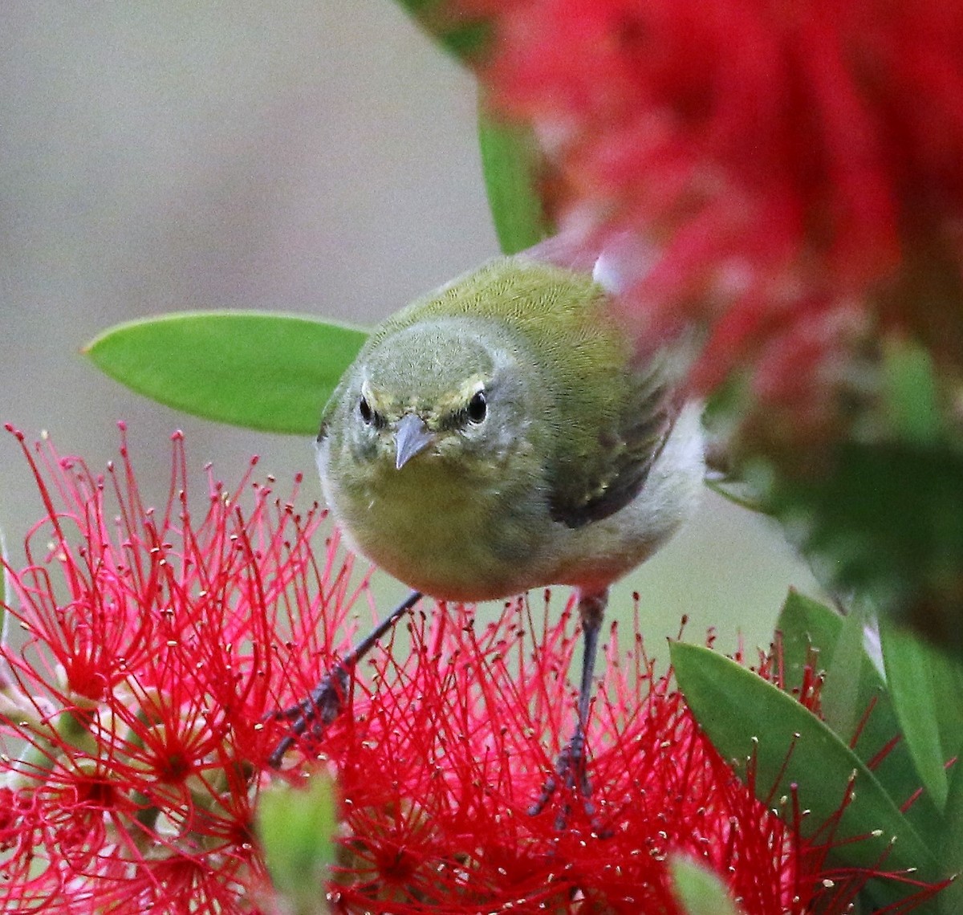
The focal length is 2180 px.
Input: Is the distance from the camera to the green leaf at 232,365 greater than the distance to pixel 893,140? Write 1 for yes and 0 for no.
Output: 1
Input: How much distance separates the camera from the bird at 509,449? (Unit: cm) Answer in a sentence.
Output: Measured from the camera, the bird at 509,449 is 30.2cm away.
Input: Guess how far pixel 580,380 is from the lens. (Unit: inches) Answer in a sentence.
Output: From where the picture was taken, pixel 580,380 is about 12.3in away.
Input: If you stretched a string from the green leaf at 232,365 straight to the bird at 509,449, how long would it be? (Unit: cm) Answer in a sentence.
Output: The segment joining the green leaf at 232,365 and the bird at 509,449 has a length of 4.9cm.
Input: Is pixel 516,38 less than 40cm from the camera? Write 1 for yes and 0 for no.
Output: 1
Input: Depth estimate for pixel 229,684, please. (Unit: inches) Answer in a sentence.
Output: The distance from the camera to pixel 229,684 is 9.8in.
